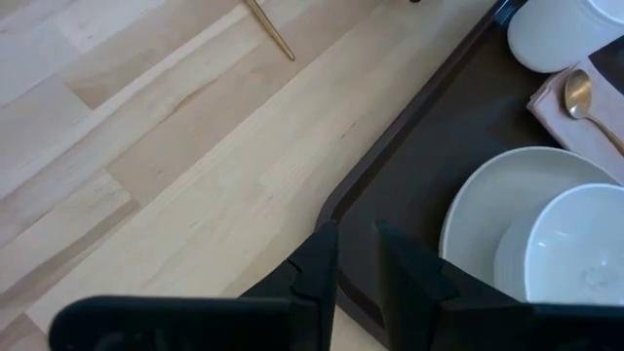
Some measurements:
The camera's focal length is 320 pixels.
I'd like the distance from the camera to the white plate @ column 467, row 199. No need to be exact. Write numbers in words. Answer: two hundred eighty-three millimetres
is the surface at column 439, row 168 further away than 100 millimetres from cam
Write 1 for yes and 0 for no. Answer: 1
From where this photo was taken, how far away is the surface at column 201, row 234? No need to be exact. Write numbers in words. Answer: two hundred sixty-one millimetres
